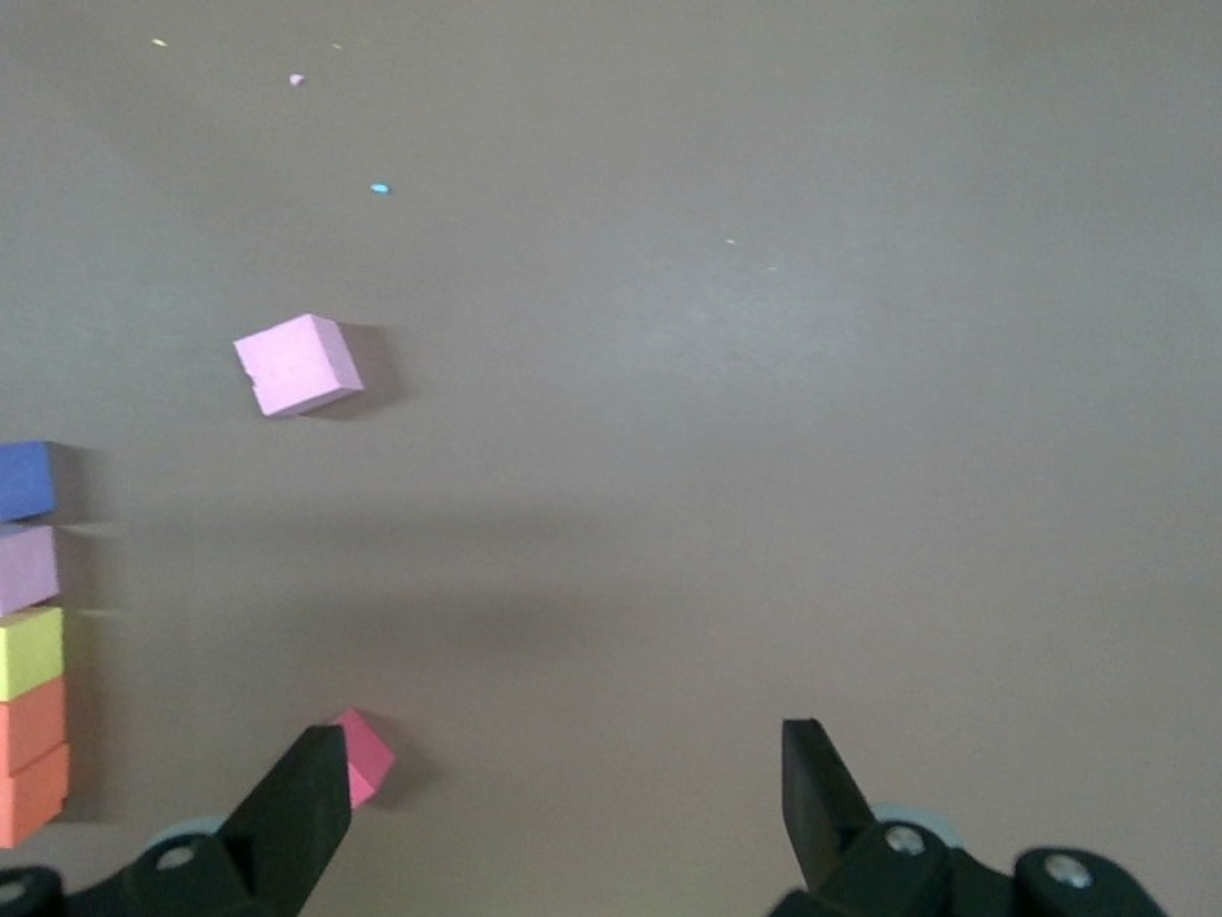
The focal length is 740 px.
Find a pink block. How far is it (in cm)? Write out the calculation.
Location: (298, 363)
Edge pixels: (253, 383), (346, 347)
Size in the image = √((346 - 253)² + (383 - 347)²) = 100 px
Real size ≈ 7.3 cm
Distance = focal length · real size / size in the image = 740 · 7.3 / 100 = 54.0 cm
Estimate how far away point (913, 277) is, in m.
0.60
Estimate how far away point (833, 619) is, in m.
0.63
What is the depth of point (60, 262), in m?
0.60
